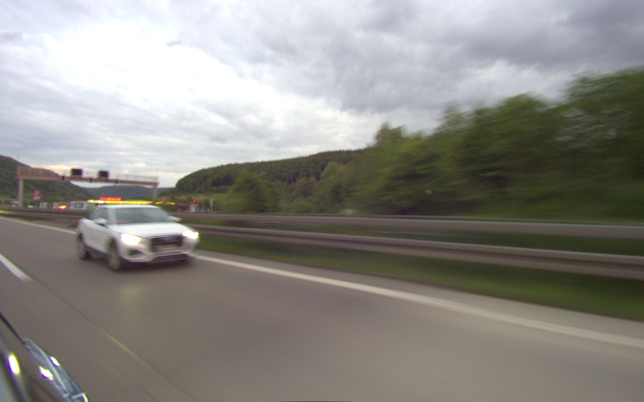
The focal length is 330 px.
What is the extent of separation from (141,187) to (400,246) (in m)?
63.9

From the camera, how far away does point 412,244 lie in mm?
6817

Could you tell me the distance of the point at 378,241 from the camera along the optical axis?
7324 millimetres

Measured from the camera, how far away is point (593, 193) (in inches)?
1122

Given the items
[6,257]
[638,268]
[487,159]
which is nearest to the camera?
[638,268]

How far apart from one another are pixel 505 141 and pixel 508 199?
576cm

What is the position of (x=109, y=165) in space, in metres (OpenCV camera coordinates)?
(-35.06, -5.64, 56.54)

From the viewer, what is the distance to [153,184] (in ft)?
205

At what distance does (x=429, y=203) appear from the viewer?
3668 centimetres

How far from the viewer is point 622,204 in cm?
2501

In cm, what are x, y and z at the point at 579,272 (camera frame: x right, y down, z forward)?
(441, 118, 563)

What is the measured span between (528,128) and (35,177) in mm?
64365

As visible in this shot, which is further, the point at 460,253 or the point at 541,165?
the point at 541,165

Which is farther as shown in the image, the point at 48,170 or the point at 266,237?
the point at 48,170

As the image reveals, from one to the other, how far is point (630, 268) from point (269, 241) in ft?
27.9

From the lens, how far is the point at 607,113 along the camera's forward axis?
36.0 metres

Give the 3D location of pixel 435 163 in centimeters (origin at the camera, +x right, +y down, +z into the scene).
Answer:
(1390, -413, 3927)

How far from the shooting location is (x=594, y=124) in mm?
31716

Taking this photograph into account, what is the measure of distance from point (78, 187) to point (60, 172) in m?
3.17

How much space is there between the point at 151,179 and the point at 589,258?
67.4 meters

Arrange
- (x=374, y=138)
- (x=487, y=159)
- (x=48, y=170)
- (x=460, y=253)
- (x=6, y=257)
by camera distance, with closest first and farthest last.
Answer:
(x=460, y=253), (x=6, y=257), (x=487, y=159), (x=48, y=170), (x=374, y=138)

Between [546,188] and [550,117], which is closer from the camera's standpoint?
[546,188]

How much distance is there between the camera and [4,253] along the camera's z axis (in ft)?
32.7
